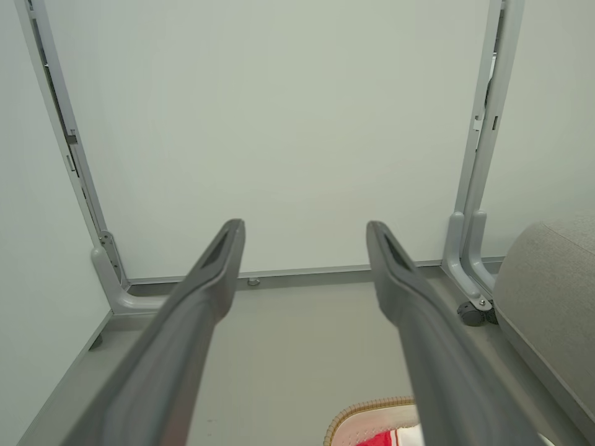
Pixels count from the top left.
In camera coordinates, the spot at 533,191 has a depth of 0.83 meters.
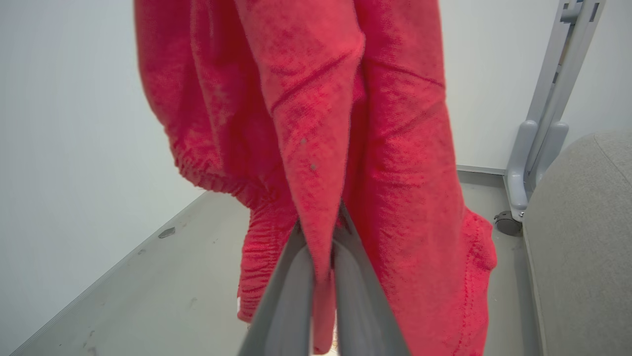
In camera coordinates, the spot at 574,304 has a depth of 0.28 meters.
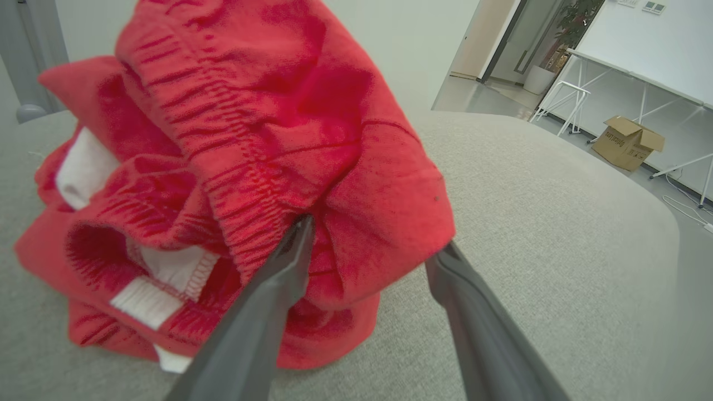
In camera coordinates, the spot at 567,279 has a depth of 0.25 meters.
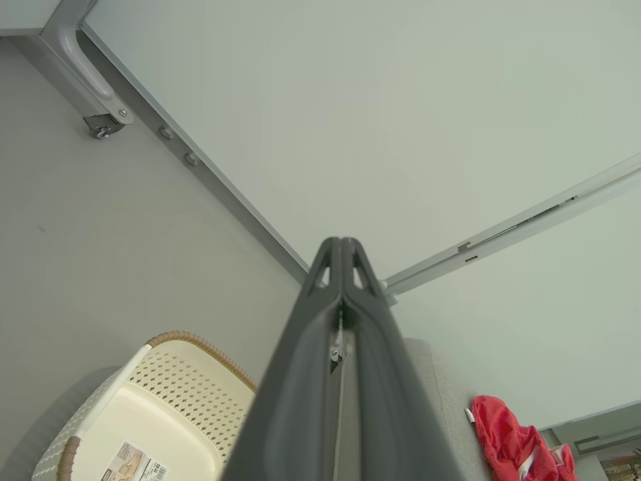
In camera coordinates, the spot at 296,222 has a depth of 0.88 meters.
